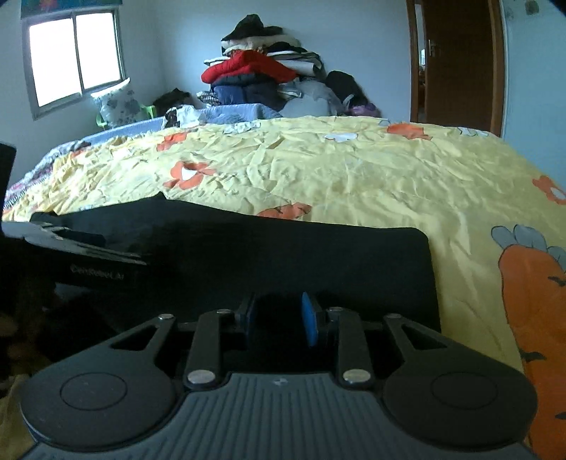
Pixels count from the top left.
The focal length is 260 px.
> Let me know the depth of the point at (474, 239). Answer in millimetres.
191 millimetres.
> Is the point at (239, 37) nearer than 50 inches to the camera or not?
no
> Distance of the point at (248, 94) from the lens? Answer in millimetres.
About 1648 millimetres from the camera.
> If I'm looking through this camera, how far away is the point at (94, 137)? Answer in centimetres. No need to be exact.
About 122 centimetres from the camera.
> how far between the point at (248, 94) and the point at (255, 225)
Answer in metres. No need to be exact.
Best guess: 1.74 metres.
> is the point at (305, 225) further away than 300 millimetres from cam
no
